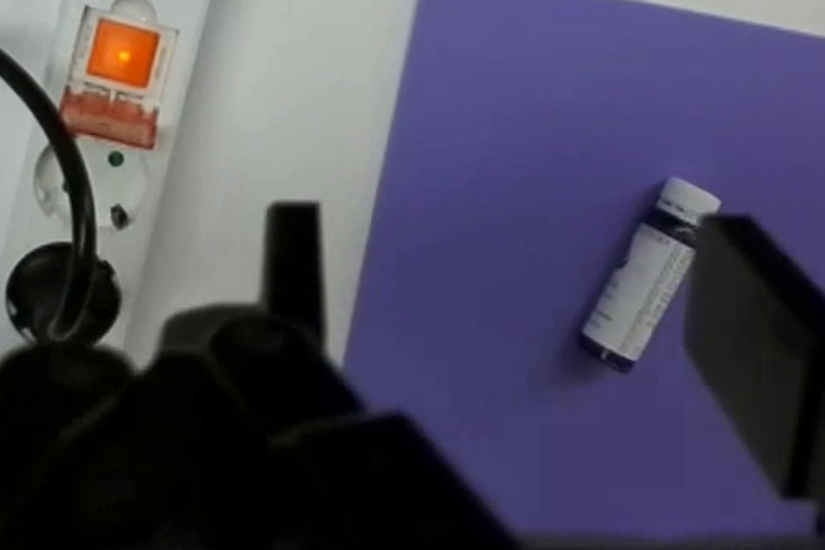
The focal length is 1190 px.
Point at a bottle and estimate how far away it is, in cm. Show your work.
Pixel: (643, 283)
Opposite edges: (602, 358), (697, 187)
Span in pixels = √((697 - 602)² + (358 - 187)²) = 196 px
Real span ≈ 7.7 cm
Distance = focal length · real span / span in pixels = 1190 · 7.7 / 196 = 46.8 cm
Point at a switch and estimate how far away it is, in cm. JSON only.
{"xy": [124, 56], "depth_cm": 42.5}
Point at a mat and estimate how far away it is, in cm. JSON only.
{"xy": [521, 157], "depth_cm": 47.6}
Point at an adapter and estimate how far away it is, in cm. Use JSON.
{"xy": [129, 210], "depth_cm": 43.1}
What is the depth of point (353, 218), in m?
0.471
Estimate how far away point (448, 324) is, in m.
0.482
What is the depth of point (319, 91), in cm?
46.1
